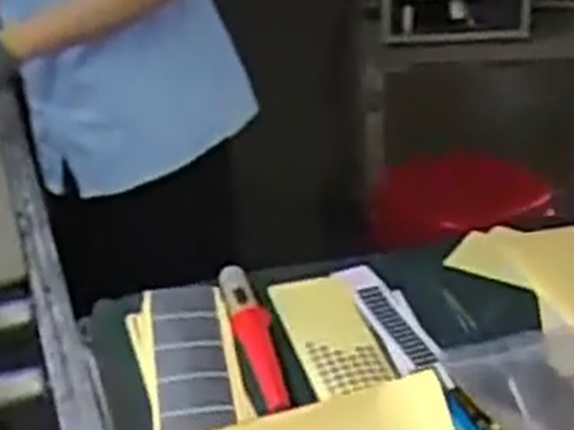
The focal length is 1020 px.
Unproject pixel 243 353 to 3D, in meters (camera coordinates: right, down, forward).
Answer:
(-0.045, 0.144, 1.055)

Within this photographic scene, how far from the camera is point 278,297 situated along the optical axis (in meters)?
1.13

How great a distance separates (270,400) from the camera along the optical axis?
101.0 cm

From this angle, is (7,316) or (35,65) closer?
(7,316)

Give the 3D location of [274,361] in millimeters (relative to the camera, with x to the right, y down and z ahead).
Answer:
(-12, 149, 1034)

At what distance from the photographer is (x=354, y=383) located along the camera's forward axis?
3.387 feet

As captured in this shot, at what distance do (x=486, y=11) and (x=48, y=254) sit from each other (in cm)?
111.4

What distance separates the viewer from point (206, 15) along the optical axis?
4.739ft

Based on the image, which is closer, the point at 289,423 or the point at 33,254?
the point at 289,423

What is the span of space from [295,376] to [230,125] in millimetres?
642

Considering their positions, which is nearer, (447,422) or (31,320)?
(447,422)

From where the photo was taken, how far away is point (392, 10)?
204.1 centimetres

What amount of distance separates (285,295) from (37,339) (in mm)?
316

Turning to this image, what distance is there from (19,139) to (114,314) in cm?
55.6

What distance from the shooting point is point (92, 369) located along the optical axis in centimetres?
107.9

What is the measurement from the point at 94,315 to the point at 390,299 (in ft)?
1.09

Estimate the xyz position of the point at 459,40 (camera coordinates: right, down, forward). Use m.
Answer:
(0.352, -0.358, 2.077)

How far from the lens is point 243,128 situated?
1.63 meters

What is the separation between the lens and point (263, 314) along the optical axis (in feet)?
3.55

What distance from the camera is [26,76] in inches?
60.38

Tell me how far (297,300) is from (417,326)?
13.3 centimetres

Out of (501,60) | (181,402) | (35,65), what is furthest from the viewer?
(501,60)

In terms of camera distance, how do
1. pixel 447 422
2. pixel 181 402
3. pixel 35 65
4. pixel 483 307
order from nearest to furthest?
pixel 447 422, pixel 181 402, pixel 483 307, pixel 35 65
